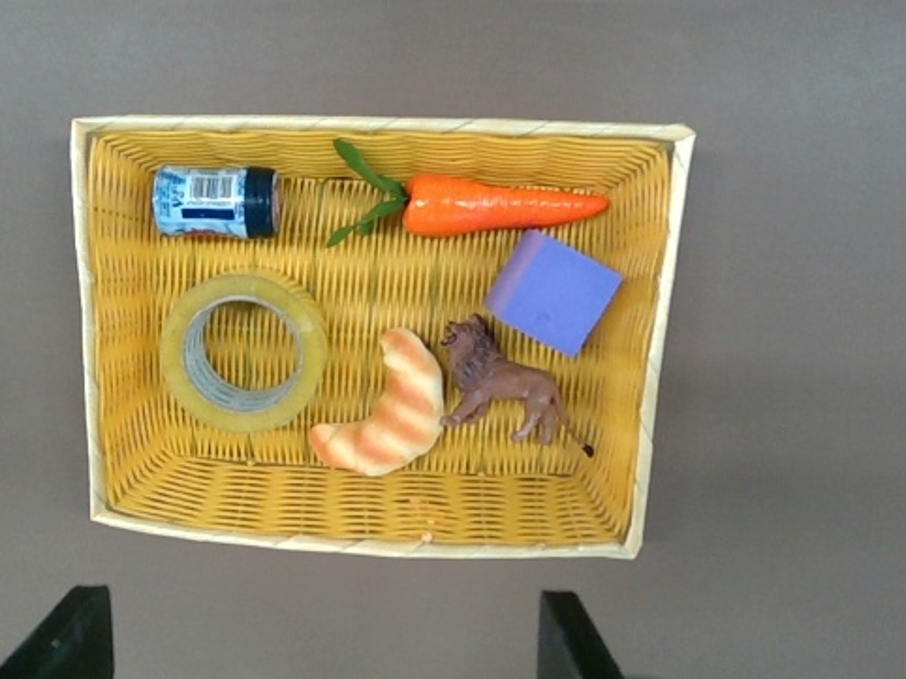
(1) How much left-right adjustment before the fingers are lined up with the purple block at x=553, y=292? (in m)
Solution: 0.124 to the right
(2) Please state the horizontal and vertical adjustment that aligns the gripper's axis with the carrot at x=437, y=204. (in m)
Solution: 0.051 to the right / 0.114 up
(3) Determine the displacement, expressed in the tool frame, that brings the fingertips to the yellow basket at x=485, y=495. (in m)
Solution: 0.092 to the right / 0.095 down / 0.363 forward
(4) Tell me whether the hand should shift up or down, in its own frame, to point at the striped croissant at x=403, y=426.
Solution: down
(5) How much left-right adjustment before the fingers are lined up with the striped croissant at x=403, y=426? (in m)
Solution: 0.030 to the right
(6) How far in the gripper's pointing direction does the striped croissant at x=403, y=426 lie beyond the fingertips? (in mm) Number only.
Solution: 343
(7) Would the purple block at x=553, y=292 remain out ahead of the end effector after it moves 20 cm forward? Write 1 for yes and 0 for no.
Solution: 1
